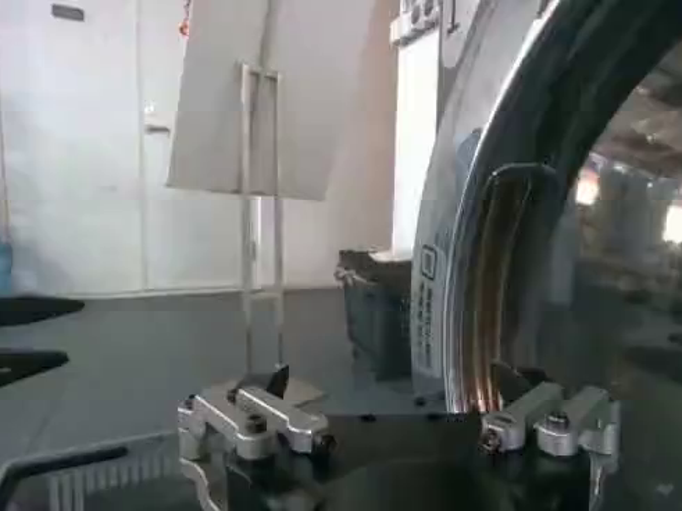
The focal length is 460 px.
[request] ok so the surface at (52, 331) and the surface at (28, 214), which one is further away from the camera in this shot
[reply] the surface at (28, 214)
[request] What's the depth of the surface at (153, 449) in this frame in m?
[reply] 0.77 m
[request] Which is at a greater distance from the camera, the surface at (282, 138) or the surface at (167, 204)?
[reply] the surface at (167, 204)
